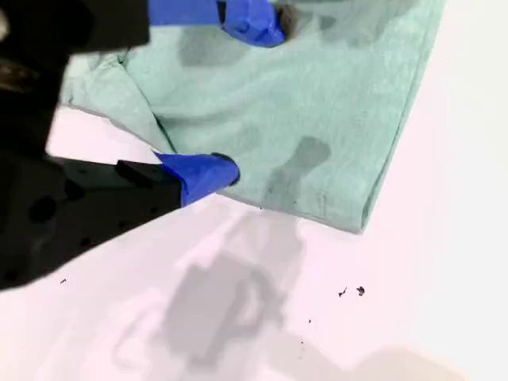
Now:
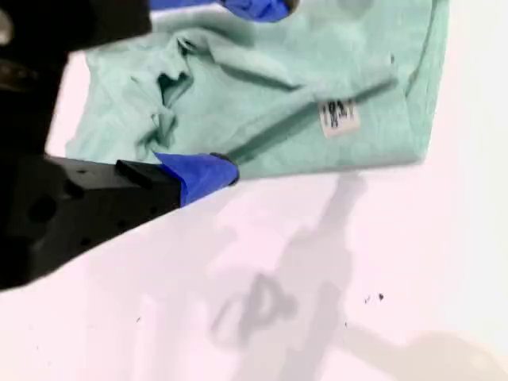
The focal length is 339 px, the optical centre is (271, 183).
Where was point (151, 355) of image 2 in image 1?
[43, 340]
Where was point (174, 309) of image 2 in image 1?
[90, 288]
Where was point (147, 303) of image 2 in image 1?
[62, 275]
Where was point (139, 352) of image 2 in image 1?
[31, 333]
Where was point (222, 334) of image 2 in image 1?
[137, 329]
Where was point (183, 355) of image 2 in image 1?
[81, 347]
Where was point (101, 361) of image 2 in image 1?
out of view
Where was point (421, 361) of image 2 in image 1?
out of view
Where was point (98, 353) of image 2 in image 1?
out of view
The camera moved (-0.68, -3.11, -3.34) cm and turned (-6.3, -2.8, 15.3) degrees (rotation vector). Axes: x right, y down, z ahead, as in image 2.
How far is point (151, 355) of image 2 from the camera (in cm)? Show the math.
Match in image 1: (43, 340)
Lens distortion: too large to triangulate
Estimated depth ≈ 25.9 cm
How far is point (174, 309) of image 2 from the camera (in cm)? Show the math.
Match in image 1: (90, 288)
Lens distortion: too large to triangulate
Estimated depth ≈ 24.7 cm
